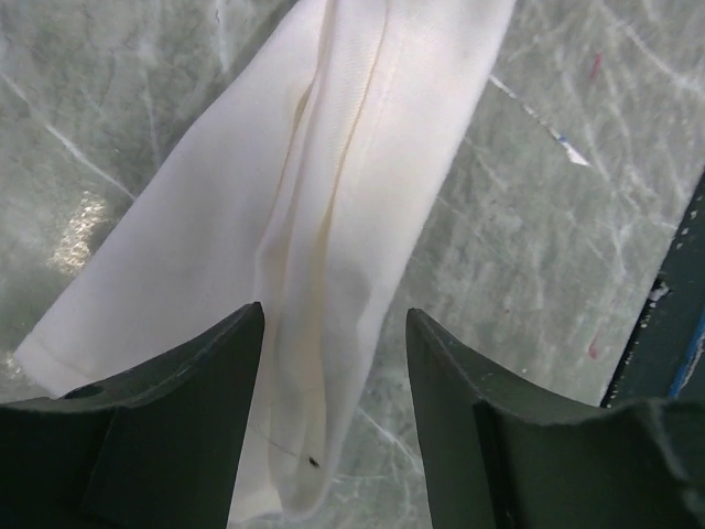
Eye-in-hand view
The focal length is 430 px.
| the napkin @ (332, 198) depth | 6.7 in. |
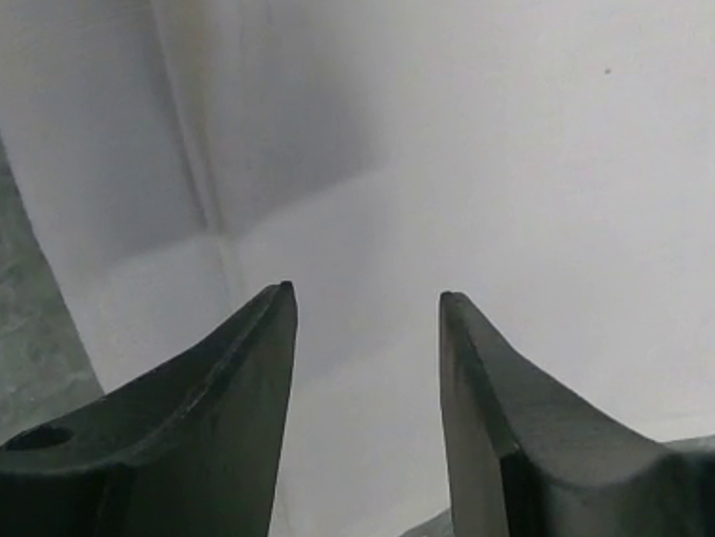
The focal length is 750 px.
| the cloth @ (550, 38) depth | 7.4 in. |
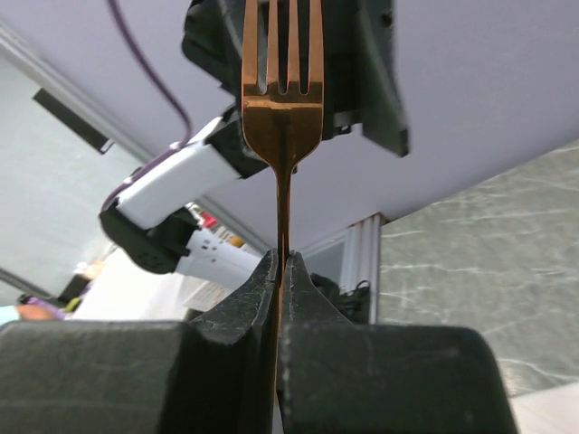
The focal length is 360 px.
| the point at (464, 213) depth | 25.0 in. |
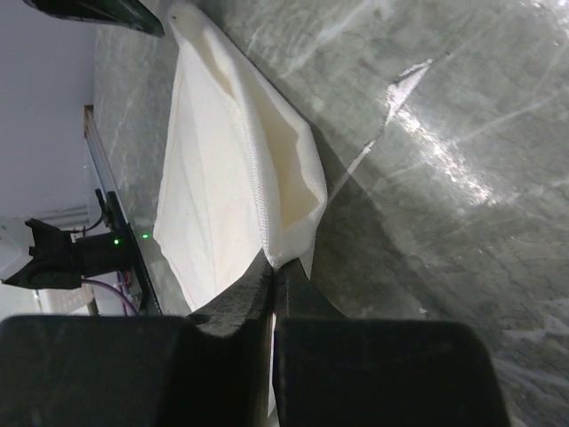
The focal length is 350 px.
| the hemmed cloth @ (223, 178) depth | 9.7 in. |
